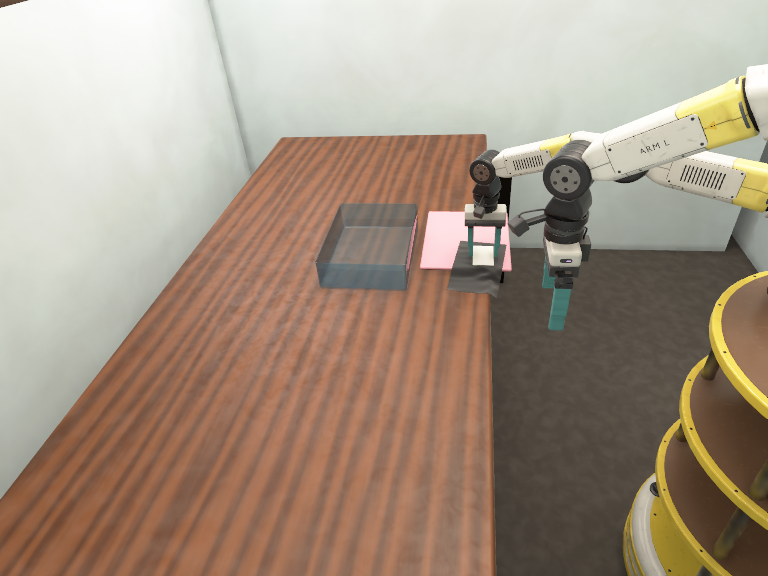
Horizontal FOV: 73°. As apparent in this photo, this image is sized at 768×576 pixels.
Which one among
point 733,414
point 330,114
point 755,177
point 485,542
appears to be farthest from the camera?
point 330,114

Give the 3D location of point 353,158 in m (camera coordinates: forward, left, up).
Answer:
(2.188, 0.128, 0.542)

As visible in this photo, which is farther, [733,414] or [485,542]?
[733,414]

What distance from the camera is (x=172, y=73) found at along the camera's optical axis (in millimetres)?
2087

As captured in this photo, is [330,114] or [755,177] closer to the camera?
[755,177]

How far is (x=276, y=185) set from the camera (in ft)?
6.68

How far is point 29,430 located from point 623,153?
63.51 inches

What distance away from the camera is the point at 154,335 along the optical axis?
137.2 cm

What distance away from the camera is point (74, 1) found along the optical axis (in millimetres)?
1568

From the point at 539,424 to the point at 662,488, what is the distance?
706 mm

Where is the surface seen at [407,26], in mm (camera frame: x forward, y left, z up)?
(2288, -103, 1144)

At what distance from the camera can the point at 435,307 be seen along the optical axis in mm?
1378

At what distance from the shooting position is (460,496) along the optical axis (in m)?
0.95

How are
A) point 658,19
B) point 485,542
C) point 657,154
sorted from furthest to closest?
point 658,19 → point 485,542 → point 657,154

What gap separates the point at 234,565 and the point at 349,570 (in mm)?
196

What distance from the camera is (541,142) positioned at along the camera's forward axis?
49.20 inches

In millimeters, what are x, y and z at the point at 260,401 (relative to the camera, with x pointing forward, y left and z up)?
(1164, 275, -253)

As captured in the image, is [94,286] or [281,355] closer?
[281,355]

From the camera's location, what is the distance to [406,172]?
6.704ft

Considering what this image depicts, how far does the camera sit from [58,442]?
1.11 metres

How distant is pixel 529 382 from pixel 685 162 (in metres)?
1.25

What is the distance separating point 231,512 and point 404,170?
145.1 centimetres

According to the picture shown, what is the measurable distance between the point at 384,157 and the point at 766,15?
5.284 feet
